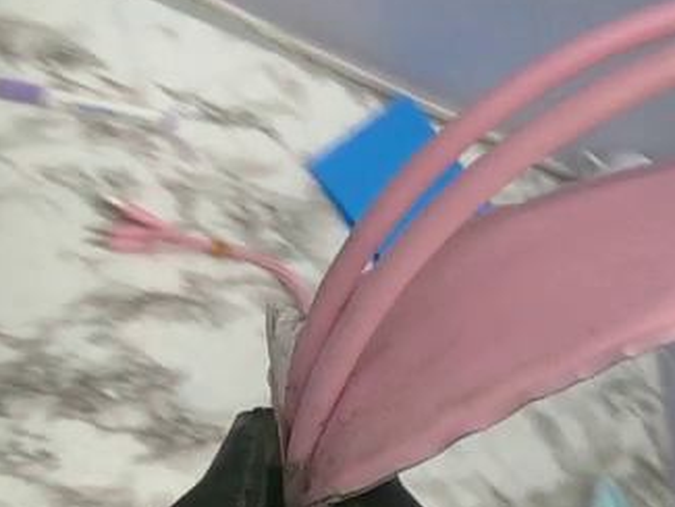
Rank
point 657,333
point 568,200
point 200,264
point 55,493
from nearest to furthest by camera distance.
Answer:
point 657,333 < point 568,200 < point 55,493 < point 200,264

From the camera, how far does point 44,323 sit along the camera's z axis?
19.89 inches

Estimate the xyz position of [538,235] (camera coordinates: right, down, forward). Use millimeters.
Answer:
(28, -2, 113)

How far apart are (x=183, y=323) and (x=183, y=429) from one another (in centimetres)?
7.4

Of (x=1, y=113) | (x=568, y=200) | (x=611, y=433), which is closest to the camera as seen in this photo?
(x=568, y=200)

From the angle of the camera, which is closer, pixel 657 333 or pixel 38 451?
pixel 657 333

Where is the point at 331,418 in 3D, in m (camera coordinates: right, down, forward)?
(-0.001, 0.023, 0.110)

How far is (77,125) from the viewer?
22.17 inches

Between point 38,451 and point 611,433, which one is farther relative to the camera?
point 611,433

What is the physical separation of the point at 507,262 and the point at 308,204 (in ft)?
1.842

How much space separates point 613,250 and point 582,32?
658mm

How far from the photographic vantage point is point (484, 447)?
2.324 ft

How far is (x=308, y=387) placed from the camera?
0.112 meters

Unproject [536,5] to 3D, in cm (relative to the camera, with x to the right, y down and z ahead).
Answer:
(16.3, -20.1, 68.2)

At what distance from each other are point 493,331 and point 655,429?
86.8 centimetres

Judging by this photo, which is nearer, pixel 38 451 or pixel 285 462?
pixel 285 462

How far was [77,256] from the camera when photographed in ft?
1.747

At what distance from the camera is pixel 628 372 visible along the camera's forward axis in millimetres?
884

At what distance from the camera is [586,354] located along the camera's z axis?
0.318 ft

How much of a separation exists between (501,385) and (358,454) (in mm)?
20

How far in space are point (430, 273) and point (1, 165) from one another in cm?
46.5

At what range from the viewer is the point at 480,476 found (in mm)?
696

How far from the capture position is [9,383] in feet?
1.575
